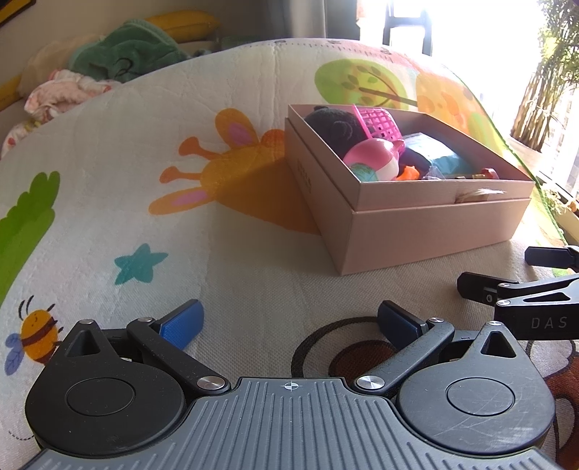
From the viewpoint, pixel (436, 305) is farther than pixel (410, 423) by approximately 115 mm.
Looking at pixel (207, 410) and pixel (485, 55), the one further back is pixel (485, 55).
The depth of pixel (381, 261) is 176 mm.
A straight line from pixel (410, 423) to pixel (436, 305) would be 136 mm long.
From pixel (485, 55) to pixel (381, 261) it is 2471 mm.
